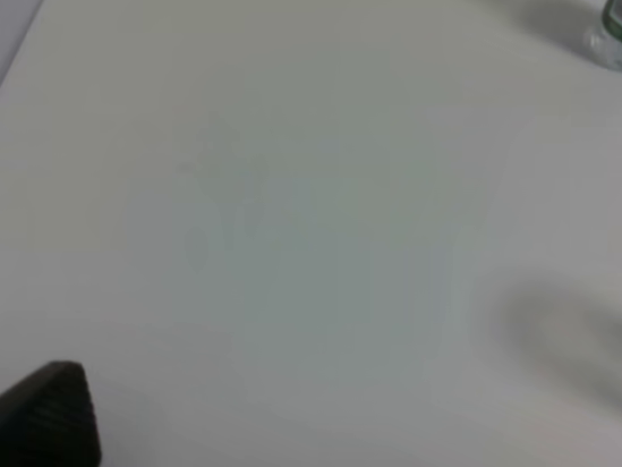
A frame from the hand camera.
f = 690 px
Question: The surface at 465,22 vs the surface at 258,185: is the first one farther from the camera? Write 1 for yes and 0 for no.
Answer: 1

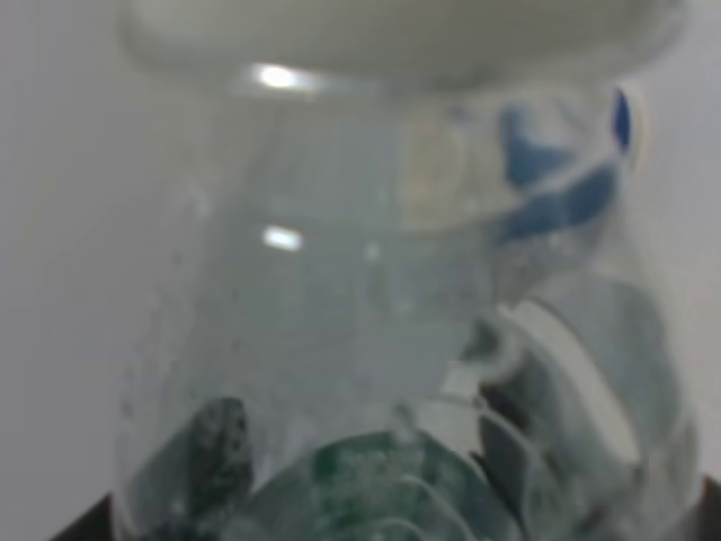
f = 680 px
Question: The surface at 455,156 vs the surface at 36,51: is the first one farther from the camera? Write 1 for yes and 0 for no.
Answer: 1

